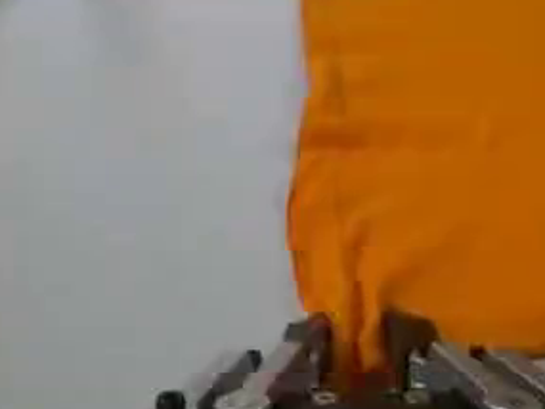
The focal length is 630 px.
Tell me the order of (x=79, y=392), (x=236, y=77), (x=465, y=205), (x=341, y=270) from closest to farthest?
(x=79, y=392) < (x=341, y=270) < (x=465, y=205) < (x=236, y=77)

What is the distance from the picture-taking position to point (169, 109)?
0.395 meters

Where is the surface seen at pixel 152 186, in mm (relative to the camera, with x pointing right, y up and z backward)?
(-61, 10, -328)

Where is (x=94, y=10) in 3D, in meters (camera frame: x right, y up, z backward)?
(-0.156, 0.172, -0.565)

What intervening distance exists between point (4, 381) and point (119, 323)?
0.044m

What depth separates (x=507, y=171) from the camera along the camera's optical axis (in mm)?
303

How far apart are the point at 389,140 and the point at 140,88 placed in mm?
181

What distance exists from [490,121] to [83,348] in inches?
9.35

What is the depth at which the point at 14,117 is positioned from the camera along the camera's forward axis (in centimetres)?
40.9

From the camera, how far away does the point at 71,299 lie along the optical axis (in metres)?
0.268

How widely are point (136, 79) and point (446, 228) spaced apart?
0.255 m

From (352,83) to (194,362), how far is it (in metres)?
0.223

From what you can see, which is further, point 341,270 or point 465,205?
point 465,205

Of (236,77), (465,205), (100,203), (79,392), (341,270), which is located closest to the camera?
(79,392)

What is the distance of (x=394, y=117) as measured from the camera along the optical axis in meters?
0.351

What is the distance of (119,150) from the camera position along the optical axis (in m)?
0.362

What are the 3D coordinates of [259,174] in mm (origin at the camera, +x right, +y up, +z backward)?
(-6, 16, -328)

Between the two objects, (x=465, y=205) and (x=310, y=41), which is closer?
(x=465, y=205)

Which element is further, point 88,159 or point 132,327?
point 88,159

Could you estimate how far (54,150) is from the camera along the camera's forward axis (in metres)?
0.370

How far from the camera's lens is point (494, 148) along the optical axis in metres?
0.321

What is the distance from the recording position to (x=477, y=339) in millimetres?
224

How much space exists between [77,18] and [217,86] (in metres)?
0.205
